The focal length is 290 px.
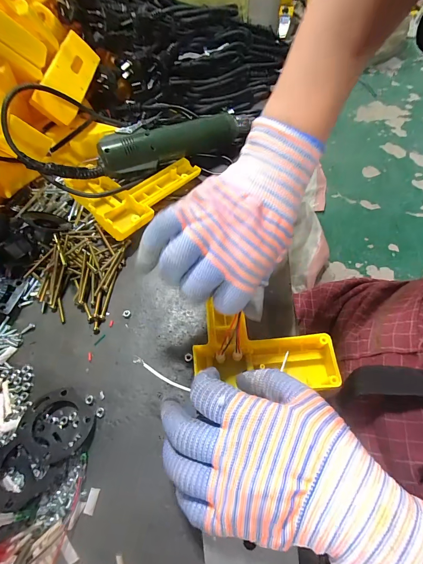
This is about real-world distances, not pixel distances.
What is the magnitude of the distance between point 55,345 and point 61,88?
292mm

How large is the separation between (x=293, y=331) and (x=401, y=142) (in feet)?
5.971

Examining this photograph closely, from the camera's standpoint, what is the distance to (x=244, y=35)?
46.2 cm

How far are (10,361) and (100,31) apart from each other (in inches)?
18.11

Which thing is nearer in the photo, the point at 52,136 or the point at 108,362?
the point at 108,362

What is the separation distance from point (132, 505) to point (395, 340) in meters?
0.276

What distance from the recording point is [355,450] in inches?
6.58

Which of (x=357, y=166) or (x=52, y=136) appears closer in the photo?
(x=52, y=136)

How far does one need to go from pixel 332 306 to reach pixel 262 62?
0.416 m

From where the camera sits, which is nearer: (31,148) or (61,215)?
(31,148)

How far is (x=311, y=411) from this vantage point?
181 millimetres

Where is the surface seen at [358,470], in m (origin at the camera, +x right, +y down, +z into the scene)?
(0.081, 0.104, 0.158)

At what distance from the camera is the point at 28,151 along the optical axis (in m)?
0.312

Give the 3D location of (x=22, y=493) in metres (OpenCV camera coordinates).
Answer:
(-0.134, 0.151, 0.204)

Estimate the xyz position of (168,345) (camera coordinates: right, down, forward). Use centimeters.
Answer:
(-4.1, 6.0, 27.1)

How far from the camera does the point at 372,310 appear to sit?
36.9cm

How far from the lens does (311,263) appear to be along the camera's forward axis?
113.2cm

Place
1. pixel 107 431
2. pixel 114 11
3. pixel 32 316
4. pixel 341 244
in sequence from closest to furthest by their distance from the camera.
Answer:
pixel 107 431
pixel 32 316
pixel 114 11
pixel 341 244

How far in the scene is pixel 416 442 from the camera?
0.794 feet

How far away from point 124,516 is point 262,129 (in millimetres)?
297

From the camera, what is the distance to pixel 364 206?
135.5 cm

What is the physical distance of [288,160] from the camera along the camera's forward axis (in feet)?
0.666

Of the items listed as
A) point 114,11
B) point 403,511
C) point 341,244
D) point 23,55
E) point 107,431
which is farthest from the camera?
point 341,244
